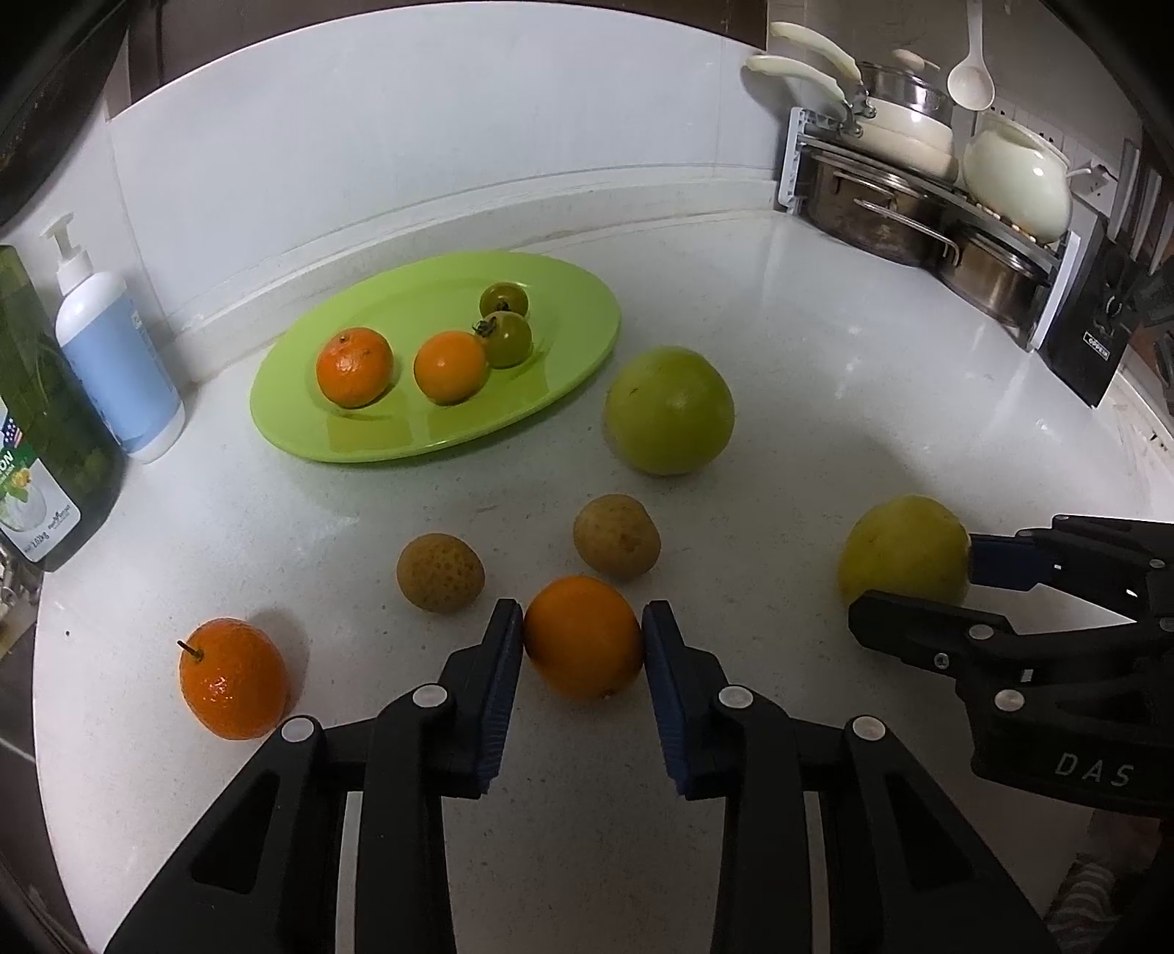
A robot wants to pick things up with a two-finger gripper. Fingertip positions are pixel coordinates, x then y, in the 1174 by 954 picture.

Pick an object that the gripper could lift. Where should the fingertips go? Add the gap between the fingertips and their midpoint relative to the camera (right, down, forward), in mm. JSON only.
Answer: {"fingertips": [[577, 419], [754, 450]], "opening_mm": 72, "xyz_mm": [33, -25, 174]}

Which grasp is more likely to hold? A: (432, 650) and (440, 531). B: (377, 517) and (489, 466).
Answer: A

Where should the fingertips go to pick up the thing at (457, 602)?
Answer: [[383, 620], [508, 553]]

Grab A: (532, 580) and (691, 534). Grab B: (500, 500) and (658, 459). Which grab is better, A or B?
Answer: A

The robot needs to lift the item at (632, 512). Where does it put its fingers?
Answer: [[542, 547], [688, 560]]

